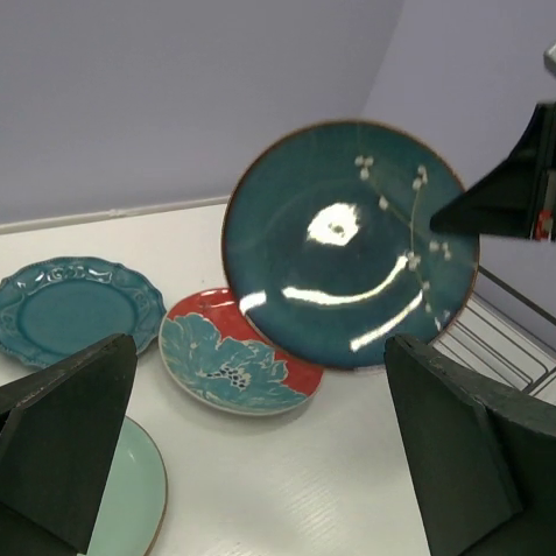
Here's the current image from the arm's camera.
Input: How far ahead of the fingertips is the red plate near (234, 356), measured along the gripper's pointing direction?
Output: 21.3 cm from the fingertips.
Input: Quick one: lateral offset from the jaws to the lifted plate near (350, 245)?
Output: It's 7.0 cm right.
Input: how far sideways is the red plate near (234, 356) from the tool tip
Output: About 4.7 cm left, I think.
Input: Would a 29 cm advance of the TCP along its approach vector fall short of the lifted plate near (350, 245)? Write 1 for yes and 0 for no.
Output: 0
